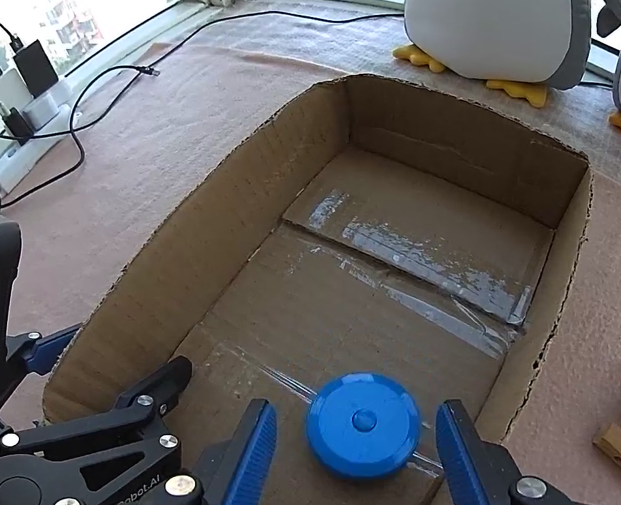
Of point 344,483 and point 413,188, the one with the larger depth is point 413,188.
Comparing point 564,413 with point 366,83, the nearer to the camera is point 564,413.
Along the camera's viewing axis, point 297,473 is 0.165m out.
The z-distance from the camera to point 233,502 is 0.071m.
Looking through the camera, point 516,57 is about 0.283m away.
